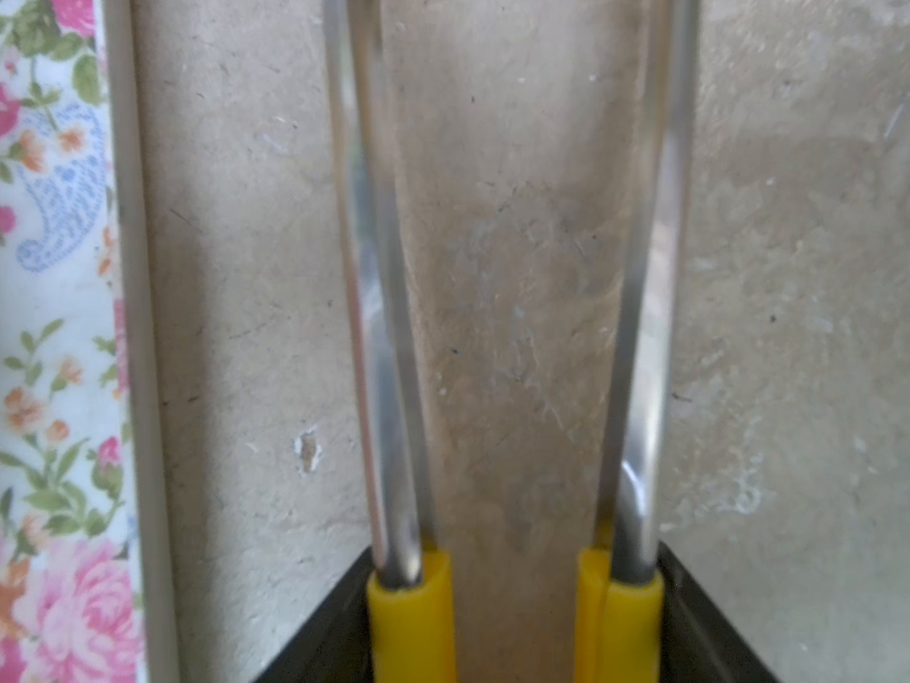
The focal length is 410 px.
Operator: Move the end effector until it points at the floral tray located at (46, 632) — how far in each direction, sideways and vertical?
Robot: Go 0.108 m to the left and 0.013 m down.
